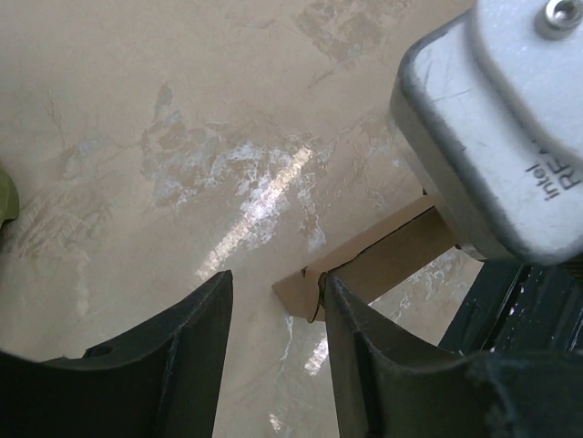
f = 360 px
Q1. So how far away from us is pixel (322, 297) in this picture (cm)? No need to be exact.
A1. roughly 17 centimeters

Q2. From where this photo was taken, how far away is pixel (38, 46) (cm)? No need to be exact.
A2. roughly 32 centimeters

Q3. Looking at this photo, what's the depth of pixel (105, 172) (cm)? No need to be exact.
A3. roughly 30 centimeters

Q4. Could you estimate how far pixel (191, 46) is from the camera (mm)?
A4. roughly 339 millimeters

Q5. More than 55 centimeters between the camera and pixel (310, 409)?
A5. no

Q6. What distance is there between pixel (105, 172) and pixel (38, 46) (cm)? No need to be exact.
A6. roughly 14 centimeters

